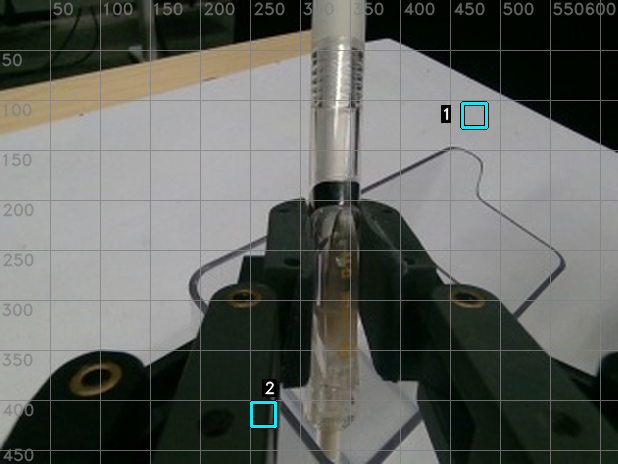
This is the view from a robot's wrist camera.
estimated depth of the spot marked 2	2.0 in.
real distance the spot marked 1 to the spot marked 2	17.3 in.
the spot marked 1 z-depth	16.9 in.
